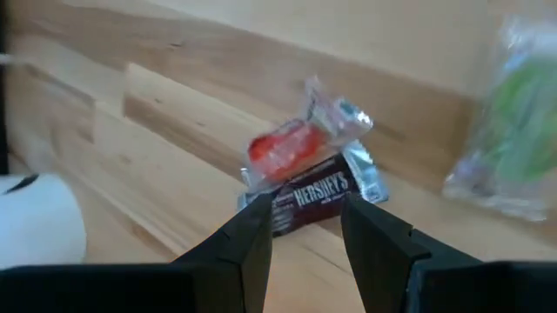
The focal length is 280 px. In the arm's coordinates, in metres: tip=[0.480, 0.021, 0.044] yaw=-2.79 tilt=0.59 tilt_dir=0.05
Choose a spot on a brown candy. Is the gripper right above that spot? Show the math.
Brown candy: pixel (310, 199)
Where the gripper would land: (342, 183)
Offset right in the picture ≈ -0.017 m
Offset up in the picture ≈ -0.011 m
Picture right, in the arm's axes = (cos(yaw), sin(yaw)) = (cos(-2.79), sin(-2.79)) = (-0.939, -0.344)
Picture up, in the arm's axes = (-sin(yaw), cos(yaw)) = (0.344, -0.939)
Move = offset right × picture right + offset up × picture up = -0.017 × (-0.939, -0.344) + (-0.011) × (0.344, -0.939) = (0.012, 0.016) m
Goal = tip + move = (0.480, 0.021) + (0.012, 0.016) = (0.492, 0.037) m
Distance to move = √(0.012² + 0.016²) = 0.02000 m
Lined up (within 0.02 m)? 0.02000 ≥ 0.02, so no
